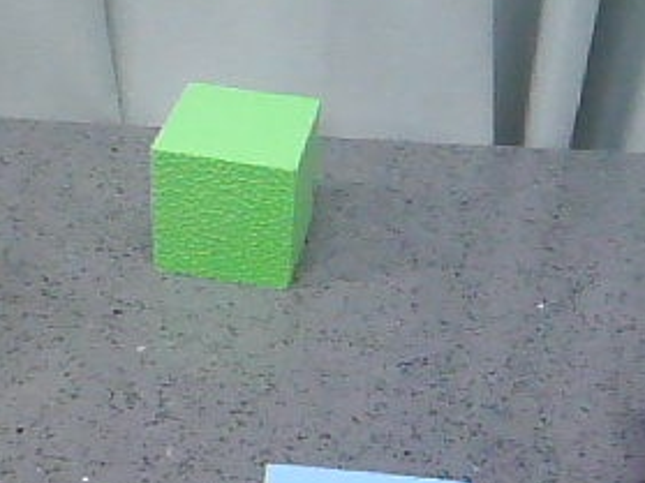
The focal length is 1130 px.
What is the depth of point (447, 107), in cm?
59.1
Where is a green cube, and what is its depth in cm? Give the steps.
Pixel: (234, 155)
Endpoints: (220, 277), (244, 91)
Span in pixels = √((244 - 220)² + (277 - 91)²) = 188 px
Actual span ≈ 8.1 cm
Depth = focal length · actual span / span in pixels = 1130 · 8.1 / 188 = 48.7 cm
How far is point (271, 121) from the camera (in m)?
0.481
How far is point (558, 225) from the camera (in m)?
0.545
